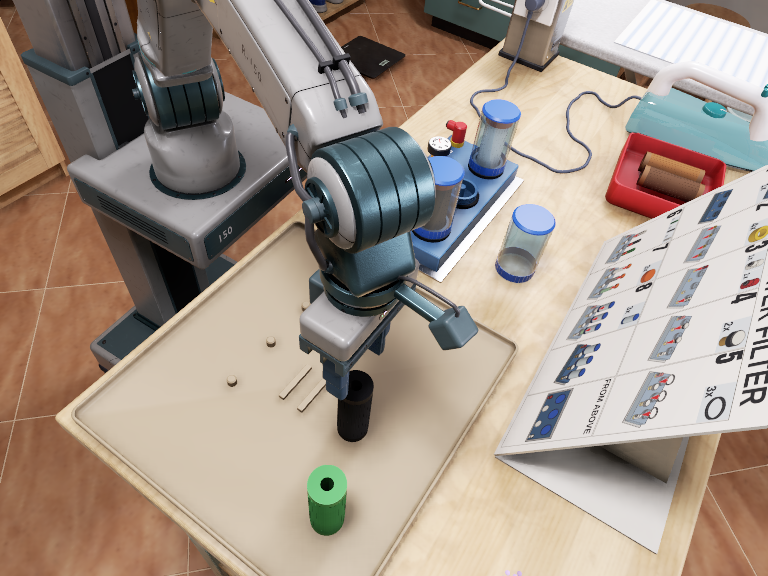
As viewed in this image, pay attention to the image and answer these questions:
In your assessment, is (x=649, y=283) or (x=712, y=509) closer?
(x=649, y=283)

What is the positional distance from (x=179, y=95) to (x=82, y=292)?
3.998 ft

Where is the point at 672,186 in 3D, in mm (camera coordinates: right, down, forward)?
(488, -172, 932)

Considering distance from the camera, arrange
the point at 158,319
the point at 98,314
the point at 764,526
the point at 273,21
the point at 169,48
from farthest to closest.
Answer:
the point at 98,314 > the point at 764,526 > the point at 158,319 > the point at 169,48 > the point at 273,21

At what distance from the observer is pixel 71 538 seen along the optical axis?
1.328 m

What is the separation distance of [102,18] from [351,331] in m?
0.766

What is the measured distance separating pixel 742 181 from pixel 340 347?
0.580m

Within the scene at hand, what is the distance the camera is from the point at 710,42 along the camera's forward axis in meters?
1.303

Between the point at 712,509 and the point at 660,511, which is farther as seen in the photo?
the point at 712,509

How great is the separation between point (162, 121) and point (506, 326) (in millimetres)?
591

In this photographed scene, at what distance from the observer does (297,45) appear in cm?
36.9

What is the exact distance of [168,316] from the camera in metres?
1.371

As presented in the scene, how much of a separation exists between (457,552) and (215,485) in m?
0.264

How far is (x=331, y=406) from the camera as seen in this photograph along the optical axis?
0.657 m

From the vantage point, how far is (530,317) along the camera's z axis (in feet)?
2.532

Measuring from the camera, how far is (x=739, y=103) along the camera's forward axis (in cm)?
116.5

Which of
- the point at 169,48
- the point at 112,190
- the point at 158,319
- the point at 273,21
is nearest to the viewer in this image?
the point at 273,21

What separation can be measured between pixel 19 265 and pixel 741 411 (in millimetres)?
2053

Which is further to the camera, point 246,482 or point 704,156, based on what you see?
point 704,156

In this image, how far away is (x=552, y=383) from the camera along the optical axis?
658mm

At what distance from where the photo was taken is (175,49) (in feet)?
2.207

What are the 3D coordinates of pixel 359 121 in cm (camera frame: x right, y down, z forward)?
(-1.6, -10.9, 36.1)

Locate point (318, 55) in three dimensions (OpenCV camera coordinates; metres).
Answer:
(-0.043, -0.153, 0.362)
